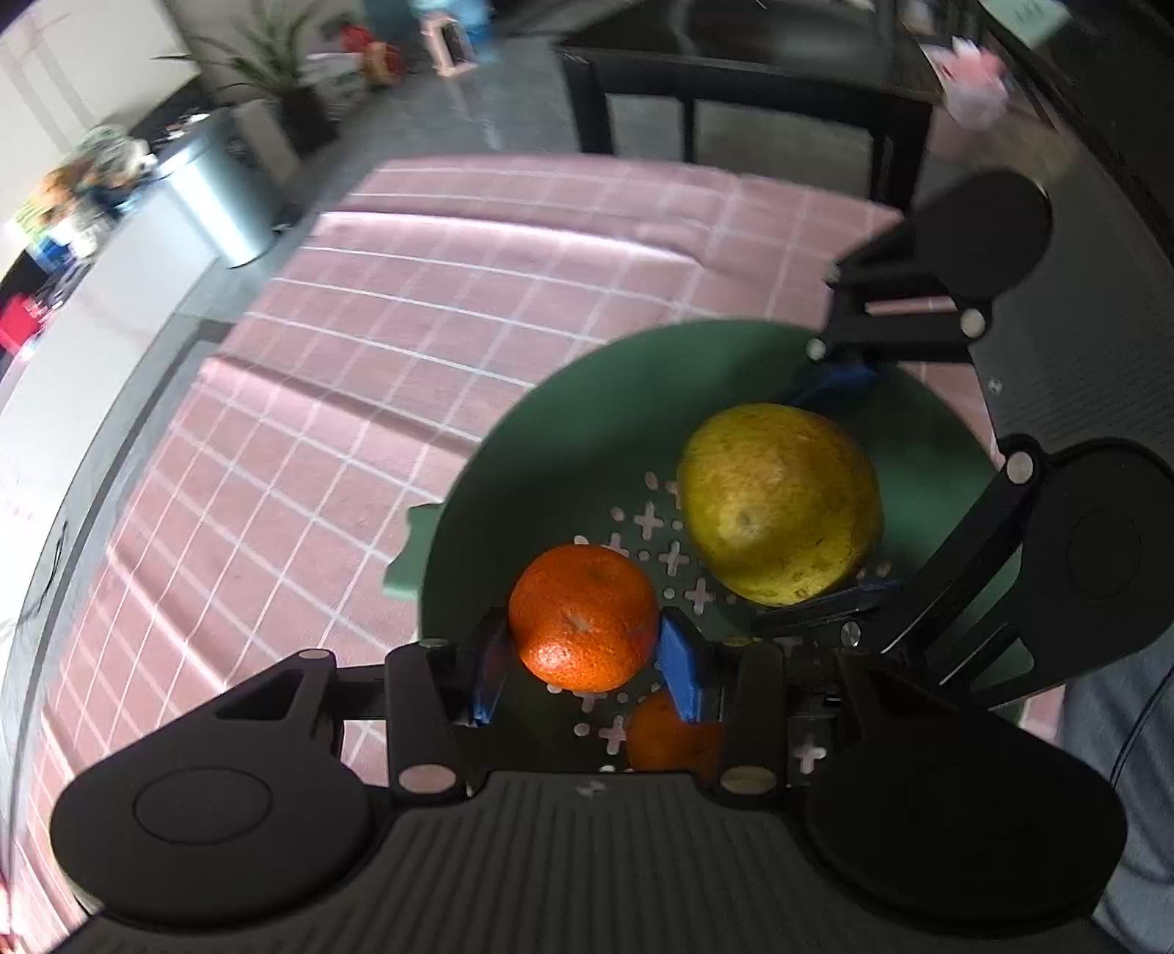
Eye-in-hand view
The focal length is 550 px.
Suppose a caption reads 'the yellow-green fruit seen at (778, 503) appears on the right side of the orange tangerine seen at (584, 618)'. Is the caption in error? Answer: no
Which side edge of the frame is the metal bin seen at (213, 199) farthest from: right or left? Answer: right
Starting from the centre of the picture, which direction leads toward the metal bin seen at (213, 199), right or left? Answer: left
